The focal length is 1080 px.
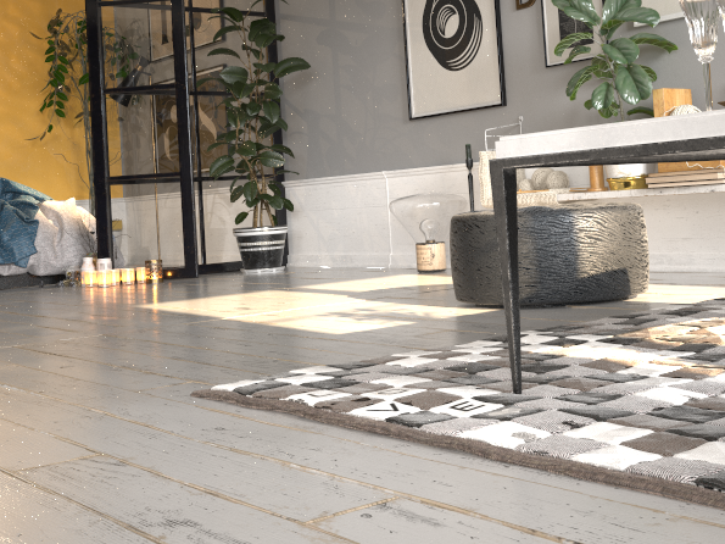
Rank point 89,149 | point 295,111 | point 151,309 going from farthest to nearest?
point 89,149, point 295,111, point 151,309

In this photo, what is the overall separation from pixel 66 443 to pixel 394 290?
9.85ft

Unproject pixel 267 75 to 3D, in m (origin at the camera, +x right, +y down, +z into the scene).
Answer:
(-0.67, -1.39, 7.54)

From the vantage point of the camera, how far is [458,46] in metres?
6.02

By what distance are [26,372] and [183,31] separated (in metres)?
4.08

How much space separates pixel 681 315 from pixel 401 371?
3.55 feet

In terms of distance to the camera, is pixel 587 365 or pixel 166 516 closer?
pixel 166 516

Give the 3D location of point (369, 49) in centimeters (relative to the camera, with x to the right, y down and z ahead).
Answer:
(5, -140, 672)

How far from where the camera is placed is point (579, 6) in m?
4.69

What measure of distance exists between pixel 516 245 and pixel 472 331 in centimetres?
122

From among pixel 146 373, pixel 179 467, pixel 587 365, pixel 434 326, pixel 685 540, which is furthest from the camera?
pixel 434 326

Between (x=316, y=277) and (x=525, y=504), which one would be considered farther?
(x=316, y=277)

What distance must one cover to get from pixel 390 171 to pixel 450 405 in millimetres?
4709

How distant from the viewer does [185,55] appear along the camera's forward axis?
6.67 meters

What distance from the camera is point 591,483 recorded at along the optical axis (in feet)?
4.89

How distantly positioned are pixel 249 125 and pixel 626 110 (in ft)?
9.06

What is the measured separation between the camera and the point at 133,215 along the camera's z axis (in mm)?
6802

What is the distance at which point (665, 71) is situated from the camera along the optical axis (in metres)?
4.93

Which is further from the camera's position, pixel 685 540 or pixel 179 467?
pixel 179 467

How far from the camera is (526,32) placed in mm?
5616

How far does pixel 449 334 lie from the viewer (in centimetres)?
320

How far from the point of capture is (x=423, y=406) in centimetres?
199

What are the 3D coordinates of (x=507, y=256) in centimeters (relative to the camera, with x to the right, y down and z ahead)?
(27, -3, 204)
